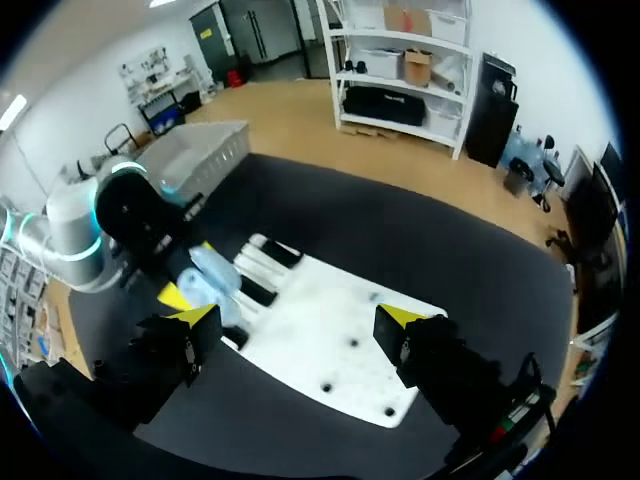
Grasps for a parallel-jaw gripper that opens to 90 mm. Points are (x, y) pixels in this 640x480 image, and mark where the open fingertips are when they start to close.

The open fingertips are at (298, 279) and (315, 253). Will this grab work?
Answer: No

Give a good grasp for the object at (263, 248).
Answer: [[274, 269], [291, 244]]

